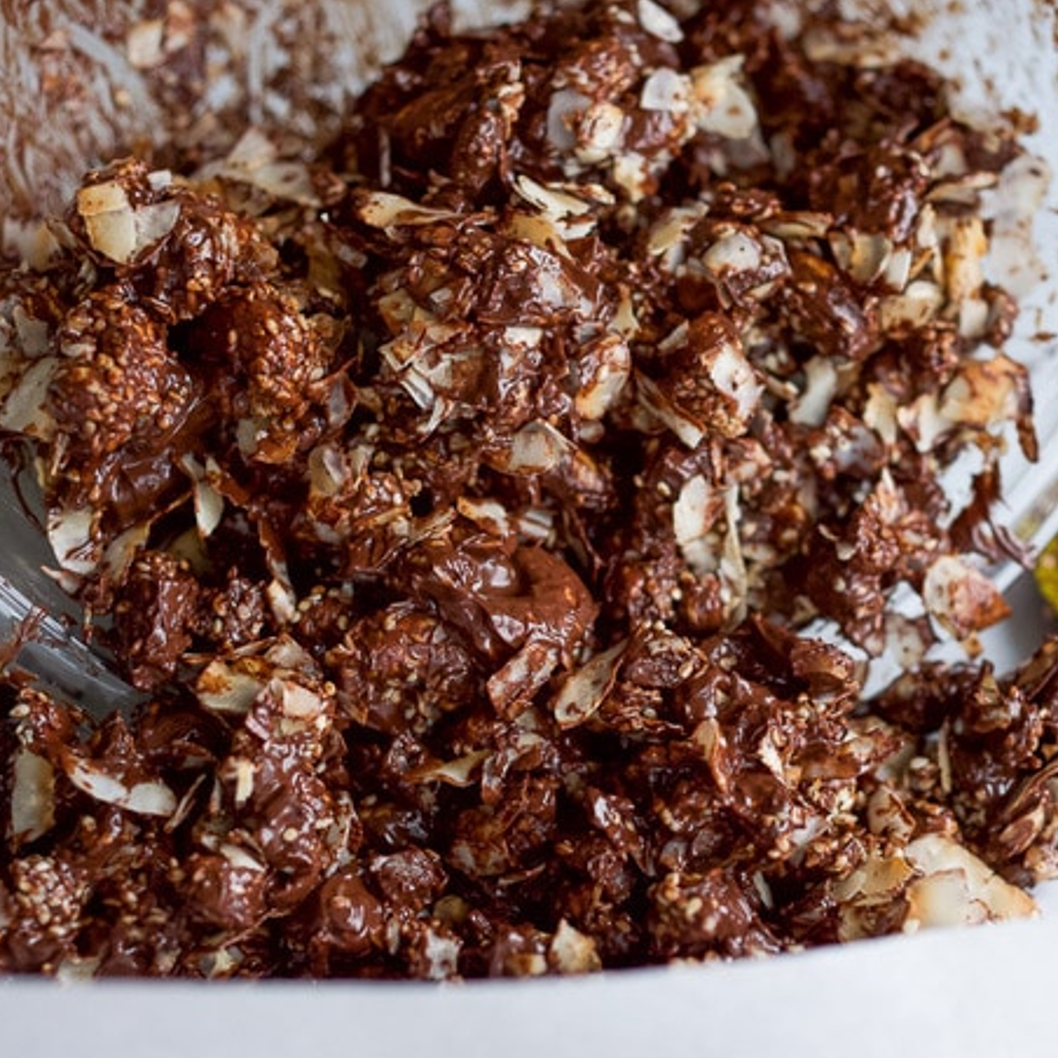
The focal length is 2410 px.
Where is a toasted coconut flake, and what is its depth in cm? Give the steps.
Pixel: (120, 789)
Opposite edges: (64, 771), (176, 808)
Span in pixels = √((176 − 64)² + (808 − 771)²) = 118 px
Actual span ≈ 1.8 cm
Depth = focal length × actual span ÷ span in pixels = 2410 × 1.8 ÷ 118 = 36.8 cm
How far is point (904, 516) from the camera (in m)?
0.396
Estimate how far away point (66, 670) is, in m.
0.385
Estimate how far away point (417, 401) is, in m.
0.364
